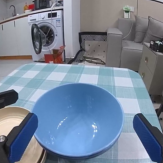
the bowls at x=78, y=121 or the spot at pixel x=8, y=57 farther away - The spot at pixel x=8, y=57
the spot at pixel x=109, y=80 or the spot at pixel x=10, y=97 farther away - The spot at pixel x=109, y=80
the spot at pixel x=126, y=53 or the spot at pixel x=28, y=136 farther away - The spot at pixel x=126, y=53
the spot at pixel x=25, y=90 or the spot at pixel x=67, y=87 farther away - The spot at pixel x=25, y=90
